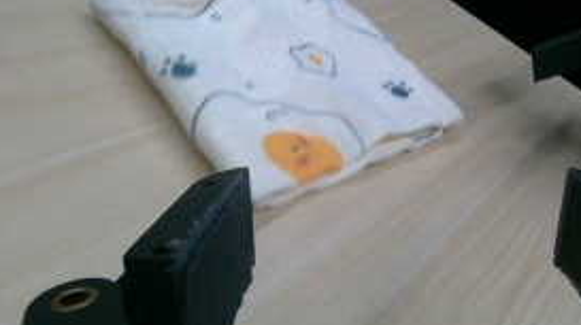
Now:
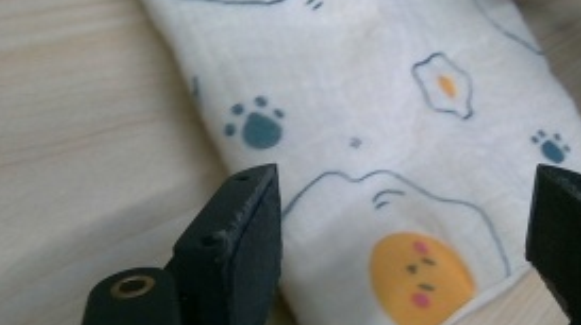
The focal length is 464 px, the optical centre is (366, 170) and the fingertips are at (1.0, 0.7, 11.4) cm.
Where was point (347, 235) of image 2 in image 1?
[246, 128]
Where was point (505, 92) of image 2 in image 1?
[360, 61]
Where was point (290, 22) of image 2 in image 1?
[201, 26]
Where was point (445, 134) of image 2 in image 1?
[316, 83]
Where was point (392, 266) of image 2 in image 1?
[281, 146]
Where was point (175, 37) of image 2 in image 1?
[127, 34]
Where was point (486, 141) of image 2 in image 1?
[347, 86]
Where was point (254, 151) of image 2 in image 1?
[180, 80]
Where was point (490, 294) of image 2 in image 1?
[356, 165]
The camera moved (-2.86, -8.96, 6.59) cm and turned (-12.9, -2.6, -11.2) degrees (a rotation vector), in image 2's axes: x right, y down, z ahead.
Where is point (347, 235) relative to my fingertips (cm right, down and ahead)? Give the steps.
Same point in image 1: (246, 128)
Lens distortion: small
Without the rotation = (246, 128) rotated by (12.9, 2.6, 11.2) degrees = (284, -2)
Parallax in y = -2 - 235 = -237 px
Pixels from centre = -2 - 170 = -172 px
Depth = (focal length * move down - pixels from centre * move ahead) / parallax = (464 * (-8.96) - (-172) * 6.59) / (-237) = (-4157.44 - (-1133.48)) / (-237) = -3023.96 / (-237) = 12.8 cm
Right of the camera = (x - centre x) * depth / focal length = (347 - 366) * 12.8 / 464 = -0.5 cm
Down from the camera = (y - centre y) * depth / focal length = (235 - 170) * 12.8 / 464 = 1.8 cm
Offset = (right, down, depth) - fingertips = (-0.5, 1.8, 12.8) - (1.0, 0.7, 11.4) = (-1.5, 1.1, 1.4) cm
Would the fingertips close on that exact spot? maybe
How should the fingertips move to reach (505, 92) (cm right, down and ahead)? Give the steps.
Same point in image 1: (360, 61)
Lens distortion: small
Without the rotation = (360, 61) rotated by (12.9, 2.6, 11.2) degrees = (415, -54)
Parallax in y = -54 - 92 = -146 px
Pixels from centre = -54 - 170 = -224 px
Depth = (focal length * move down - pixels from centre * move ahead) / parallax = (464 * (-8.96) - (-224) * 6.59) / (-146) = (-4157.44 - (-1476.16)) / (-146) = -2681.28 / (-146) = 18.4 cm
Right of the camera = (x - centre x) * depth / focal length = (505 - 366) * 18.4 / 464 = 5.5 cm
Down from the camera = (y - centre y) * depth / focal length = (92 - 170) * 18.4 / 464 = -3.1 cm
Offset = (right, down, depth) - fingertips = (5.5, -3.1, 18.4) - (1.0, 0.7, 11.4) = (4.5, -3.8, 7.0) cm
Would the fingertips close on that exact spot? no
